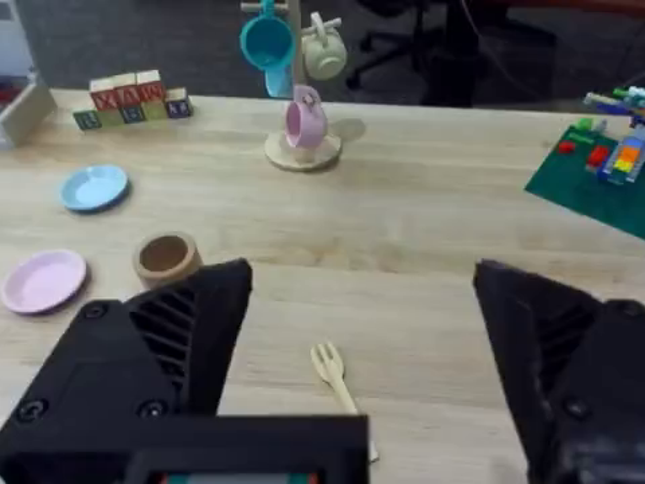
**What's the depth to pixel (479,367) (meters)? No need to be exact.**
I'd estimate 0.43 meters.

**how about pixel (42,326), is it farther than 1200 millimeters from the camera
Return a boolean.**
false

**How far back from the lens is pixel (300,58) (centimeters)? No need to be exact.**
56 centimeters from the camera.

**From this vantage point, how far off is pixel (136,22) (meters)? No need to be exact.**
2.98 meters from the camera.

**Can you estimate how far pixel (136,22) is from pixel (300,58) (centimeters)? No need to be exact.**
Roughly 286 centimeters.

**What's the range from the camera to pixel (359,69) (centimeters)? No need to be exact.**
That's 234 centimeters.

